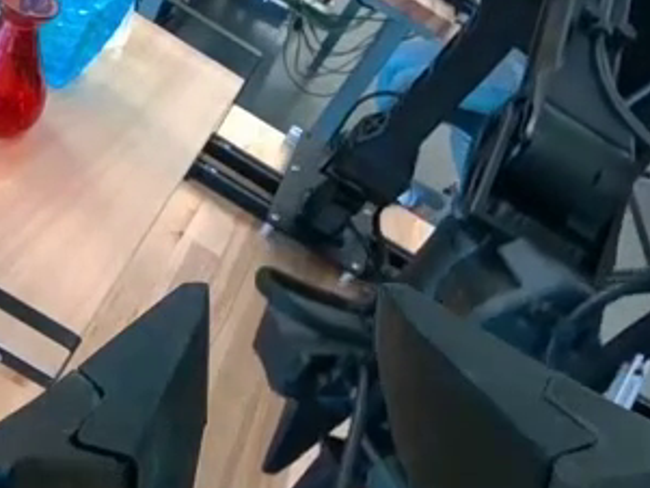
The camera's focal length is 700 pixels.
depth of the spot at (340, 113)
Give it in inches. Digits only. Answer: 72.2
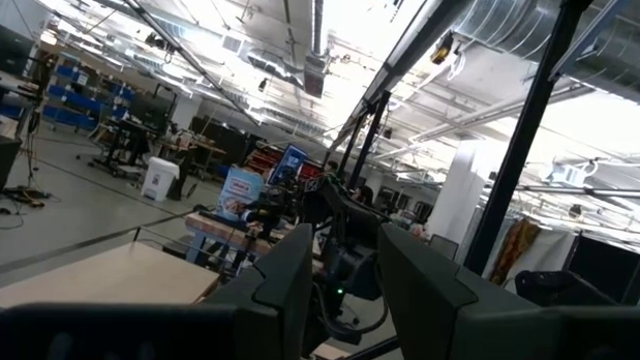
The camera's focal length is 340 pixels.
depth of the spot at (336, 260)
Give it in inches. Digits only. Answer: 21.4
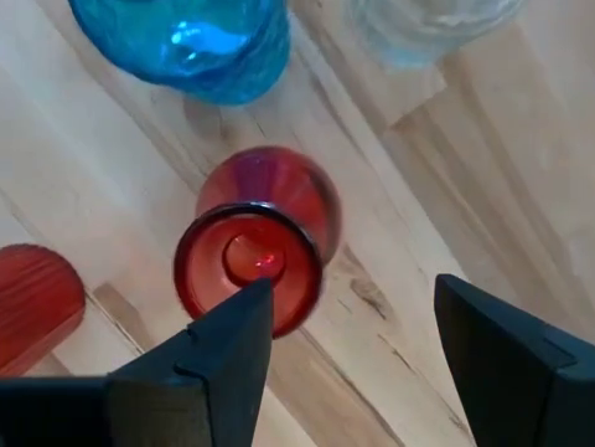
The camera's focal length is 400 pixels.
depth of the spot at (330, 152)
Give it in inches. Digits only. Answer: 8.2
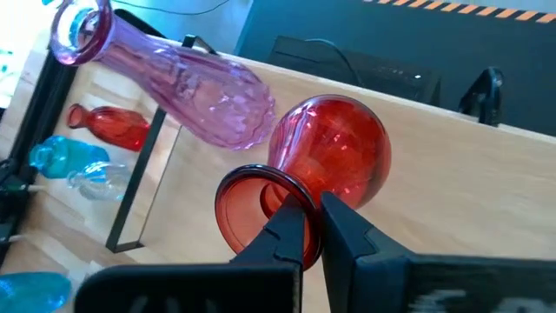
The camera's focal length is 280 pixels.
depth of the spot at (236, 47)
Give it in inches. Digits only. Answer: 57.7
